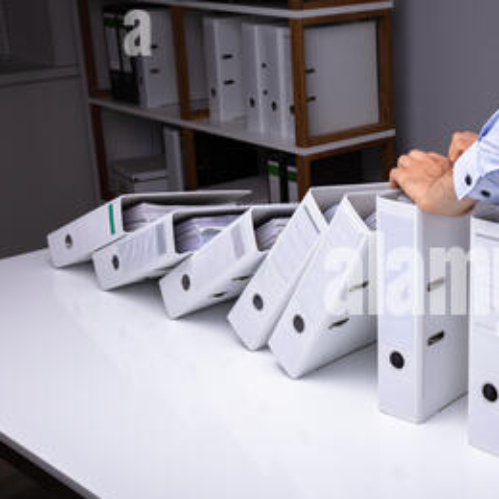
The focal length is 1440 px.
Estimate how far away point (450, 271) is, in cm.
198.9
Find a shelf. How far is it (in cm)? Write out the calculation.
Position in the image: (231, 129)
Opposite edges: (89, 102), (388, 137)
Size in the image = √((388 − 89)² + (137 − 102)²) = 301 px
Physical size ≈ 89.8 cm
Distance from the camera = focal length × physical size ÷ size in the image = 1440 × 89.8 ÷ 301 = 429.6 cm
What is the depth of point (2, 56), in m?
5.153
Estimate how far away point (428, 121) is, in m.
4.279
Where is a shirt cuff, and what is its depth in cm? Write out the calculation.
Position in the image: (476, 179)
Opposite edges: (461, 156), (494, 204)
Size in the image = √((494 − 461)² + (204 − 156)²) = 58 px
Physical size ≈ 7.5 cm
Distance from the camera = focal length × physical size ÷ size in the image = 1440 × 7.5 ÷ 58 = 186.2 cm
